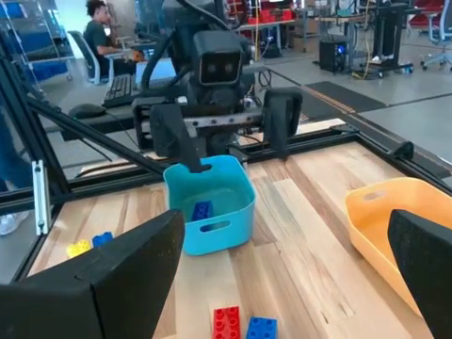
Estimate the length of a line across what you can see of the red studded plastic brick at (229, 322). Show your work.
Real size ≈ 3.1 cm
Edges: (214, 322), (239, 322)
Apparent size = 239 − 214 = 25 px
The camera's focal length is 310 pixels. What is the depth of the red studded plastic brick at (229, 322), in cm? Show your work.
Distance = focal length × real size / apparent size = 310 × 3.1 / 25 = 38.4 cm
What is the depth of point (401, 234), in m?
0.10
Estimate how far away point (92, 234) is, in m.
0.57
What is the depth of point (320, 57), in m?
5.18
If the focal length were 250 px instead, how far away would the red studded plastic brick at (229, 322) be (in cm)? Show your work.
Distance = focal length × real size / apparent size = 250 × 3.1 / 25 = 31.0 cm
